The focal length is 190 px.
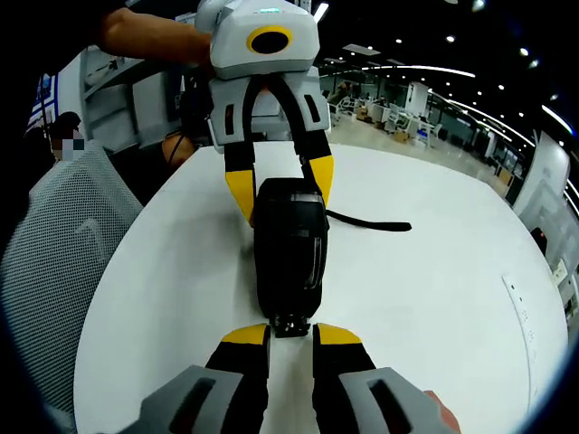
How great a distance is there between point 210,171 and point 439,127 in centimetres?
587.9

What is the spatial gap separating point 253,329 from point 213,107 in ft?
0.54

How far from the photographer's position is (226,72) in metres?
0.11

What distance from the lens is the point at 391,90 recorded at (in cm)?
384.7

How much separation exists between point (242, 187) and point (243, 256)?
0.08m

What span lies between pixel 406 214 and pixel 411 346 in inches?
7.88

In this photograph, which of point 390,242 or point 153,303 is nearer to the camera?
point 153,303

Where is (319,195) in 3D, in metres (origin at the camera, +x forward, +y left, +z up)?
(0.116, -0.017, 0.022)

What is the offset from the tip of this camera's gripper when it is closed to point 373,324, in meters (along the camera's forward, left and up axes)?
(0.014, -0.065, -0.018)

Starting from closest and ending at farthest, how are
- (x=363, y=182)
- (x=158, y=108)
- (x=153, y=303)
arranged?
1. (x=153, y=303)
2. (x=363, y=182)
3. (x=158, y=108)

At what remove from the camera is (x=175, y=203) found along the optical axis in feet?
0.82

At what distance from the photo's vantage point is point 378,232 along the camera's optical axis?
0.731ft

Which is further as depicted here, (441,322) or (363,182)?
(363,182)

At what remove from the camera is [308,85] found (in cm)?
12.7

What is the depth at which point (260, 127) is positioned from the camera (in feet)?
2.80

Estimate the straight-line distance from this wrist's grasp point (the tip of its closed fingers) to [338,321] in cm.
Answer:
4.0

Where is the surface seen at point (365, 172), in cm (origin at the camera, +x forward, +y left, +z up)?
(35.2, -14.5, 11.8)

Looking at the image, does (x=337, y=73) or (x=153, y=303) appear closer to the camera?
(x=153, y=303)

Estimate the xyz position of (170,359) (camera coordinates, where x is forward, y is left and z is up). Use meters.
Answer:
(0.103, 0.097, -0.102)

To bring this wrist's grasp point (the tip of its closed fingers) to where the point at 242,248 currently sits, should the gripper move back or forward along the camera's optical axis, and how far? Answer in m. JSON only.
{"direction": "forward", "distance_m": 0.070}

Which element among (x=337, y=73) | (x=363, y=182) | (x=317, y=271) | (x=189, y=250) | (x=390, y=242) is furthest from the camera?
(x=337, y=73)

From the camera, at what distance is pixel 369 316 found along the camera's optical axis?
14.5 cm

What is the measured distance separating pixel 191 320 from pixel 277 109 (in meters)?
1.11

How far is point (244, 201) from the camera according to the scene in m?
0.14

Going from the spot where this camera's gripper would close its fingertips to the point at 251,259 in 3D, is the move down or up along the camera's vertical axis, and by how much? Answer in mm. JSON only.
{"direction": "up", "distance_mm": 33}

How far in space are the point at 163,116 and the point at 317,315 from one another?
2.73 meters

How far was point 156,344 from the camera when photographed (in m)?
0.11
